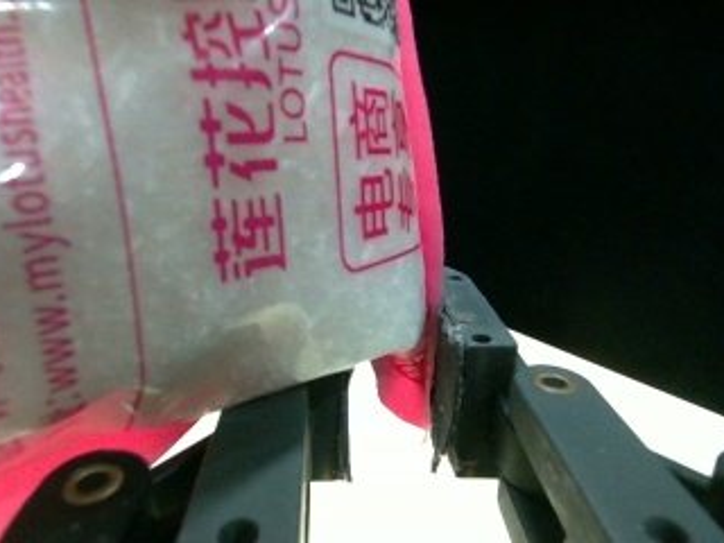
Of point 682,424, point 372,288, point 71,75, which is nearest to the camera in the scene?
point 71,75

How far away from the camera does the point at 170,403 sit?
6.2 centimetres

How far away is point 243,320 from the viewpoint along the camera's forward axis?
0.061 meters

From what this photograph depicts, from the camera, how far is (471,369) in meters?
0.075

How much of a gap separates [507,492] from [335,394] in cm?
3.0

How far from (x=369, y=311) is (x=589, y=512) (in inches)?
1.42

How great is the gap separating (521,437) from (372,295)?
0.097 ft

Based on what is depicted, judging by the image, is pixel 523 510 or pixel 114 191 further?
pixel 523 510

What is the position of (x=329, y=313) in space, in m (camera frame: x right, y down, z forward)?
(-0.005, 0.006, 0.068)

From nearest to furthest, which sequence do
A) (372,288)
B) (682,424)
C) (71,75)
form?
1. (71,75)
2. (372,288)
3. (682,424)

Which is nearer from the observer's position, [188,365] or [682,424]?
[188,365]

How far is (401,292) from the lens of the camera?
7.5 cm

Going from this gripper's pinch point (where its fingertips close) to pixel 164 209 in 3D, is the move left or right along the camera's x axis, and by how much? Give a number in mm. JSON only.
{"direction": "left", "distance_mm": 26}

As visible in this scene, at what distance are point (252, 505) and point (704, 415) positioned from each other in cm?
31.4

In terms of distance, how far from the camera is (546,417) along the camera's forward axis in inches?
2.60

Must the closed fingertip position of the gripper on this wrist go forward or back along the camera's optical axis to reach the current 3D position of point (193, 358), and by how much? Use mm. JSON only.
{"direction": "back", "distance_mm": 54}

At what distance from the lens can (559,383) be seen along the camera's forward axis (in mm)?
75

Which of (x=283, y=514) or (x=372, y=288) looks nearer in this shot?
(x=283, y=514)

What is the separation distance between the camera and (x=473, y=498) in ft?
0.676

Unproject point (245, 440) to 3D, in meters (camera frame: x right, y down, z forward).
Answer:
(-0.015, 0.021, 0.061)

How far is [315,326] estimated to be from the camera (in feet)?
0.221

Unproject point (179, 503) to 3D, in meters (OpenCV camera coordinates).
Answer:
(-0.023, 0.030, 0.062)

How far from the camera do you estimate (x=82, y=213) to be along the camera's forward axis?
48 mm

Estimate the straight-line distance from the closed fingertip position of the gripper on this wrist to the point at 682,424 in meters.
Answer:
0.243

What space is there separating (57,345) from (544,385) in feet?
0.211

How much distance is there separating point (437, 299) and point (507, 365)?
0.055 ft

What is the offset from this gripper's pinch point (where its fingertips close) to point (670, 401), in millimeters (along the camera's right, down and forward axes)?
(175, 68, 178)
